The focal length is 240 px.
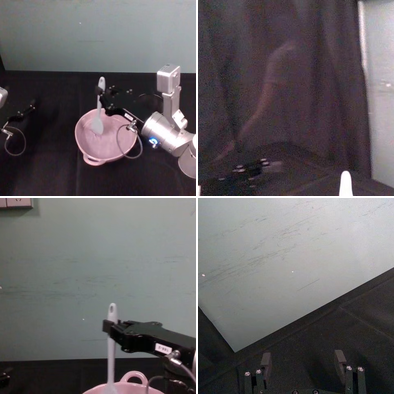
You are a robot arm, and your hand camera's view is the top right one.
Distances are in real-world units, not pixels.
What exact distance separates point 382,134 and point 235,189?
2.092 feet

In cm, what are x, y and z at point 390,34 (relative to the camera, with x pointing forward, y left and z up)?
(75.2, -30.5, 20.5)

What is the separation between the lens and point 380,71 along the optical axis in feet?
2.659

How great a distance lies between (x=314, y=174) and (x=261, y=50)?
0.419 meters

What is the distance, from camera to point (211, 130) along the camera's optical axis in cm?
76.5

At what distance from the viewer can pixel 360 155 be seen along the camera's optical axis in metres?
0.871

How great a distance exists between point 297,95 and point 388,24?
0.381 meters

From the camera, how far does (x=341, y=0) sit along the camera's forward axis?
2.638ft

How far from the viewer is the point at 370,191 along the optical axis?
19.16 inches

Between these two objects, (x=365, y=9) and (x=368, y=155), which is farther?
(x=368, y=155)

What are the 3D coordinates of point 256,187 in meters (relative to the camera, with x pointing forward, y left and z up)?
(0.585, 0.097, -0.218)

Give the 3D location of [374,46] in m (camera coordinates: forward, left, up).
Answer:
(0.813, -0.273, 0.179)

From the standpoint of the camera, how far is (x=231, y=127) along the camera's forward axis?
31.16 inches

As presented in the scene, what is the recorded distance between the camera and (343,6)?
2.646 ft

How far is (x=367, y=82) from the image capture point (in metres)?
0.857

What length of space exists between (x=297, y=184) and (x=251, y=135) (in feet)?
1.013

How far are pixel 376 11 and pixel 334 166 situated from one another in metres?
0.524

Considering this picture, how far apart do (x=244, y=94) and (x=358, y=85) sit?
38.9 centimetres

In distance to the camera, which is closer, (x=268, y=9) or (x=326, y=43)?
(x=268, y=9)

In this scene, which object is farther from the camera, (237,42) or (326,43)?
(326,43)

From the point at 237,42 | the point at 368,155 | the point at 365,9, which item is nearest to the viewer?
the point at 237,42

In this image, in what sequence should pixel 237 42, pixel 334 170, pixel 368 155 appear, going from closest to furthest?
pixel 334 170
pixel 237 42
pixel 368 155

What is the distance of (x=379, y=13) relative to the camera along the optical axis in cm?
77.6
